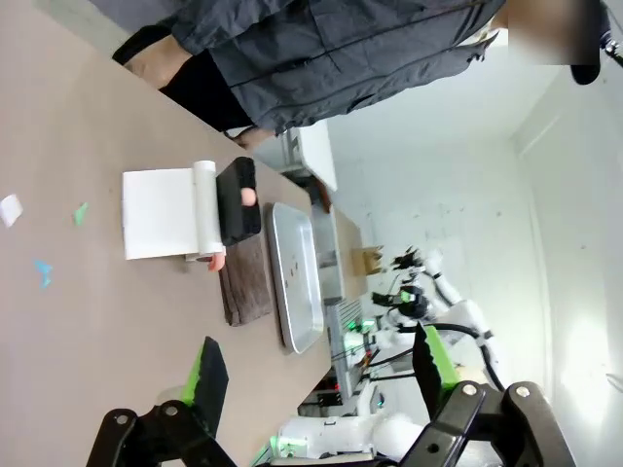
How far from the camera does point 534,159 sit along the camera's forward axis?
120.25 inches

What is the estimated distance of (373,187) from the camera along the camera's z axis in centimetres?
395.1

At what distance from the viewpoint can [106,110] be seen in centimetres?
33.9

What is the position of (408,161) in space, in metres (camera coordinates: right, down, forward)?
(1.036, -1.032, 3.861)

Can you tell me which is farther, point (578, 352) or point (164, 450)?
point (578, 352)

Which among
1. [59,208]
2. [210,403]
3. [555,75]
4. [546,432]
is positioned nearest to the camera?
[546,432]

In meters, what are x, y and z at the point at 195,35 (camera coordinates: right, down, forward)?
(-0.208, -0.365, 0.491)

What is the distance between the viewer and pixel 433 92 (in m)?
2.887

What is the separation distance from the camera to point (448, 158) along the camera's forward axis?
3745mm

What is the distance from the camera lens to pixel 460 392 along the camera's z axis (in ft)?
0.298

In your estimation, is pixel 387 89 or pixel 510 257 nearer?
pixel 387 89

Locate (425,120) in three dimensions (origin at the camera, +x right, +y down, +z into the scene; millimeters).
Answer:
(1110, -1358, 3342)

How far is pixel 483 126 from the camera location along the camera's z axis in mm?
3352

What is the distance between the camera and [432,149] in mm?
3802

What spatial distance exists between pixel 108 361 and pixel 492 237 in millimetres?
3901

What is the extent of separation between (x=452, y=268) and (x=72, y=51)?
382.1cm

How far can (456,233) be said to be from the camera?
366.9 cm

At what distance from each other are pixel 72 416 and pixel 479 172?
13.478ft

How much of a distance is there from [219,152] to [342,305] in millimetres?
1819

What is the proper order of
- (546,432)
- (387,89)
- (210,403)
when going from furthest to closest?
(387,89) → (210,403) → (546,432)

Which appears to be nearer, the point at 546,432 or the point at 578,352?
the point at 546,432

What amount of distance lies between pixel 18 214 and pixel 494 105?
363.6 centimetres

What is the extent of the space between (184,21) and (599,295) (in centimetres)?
303.7
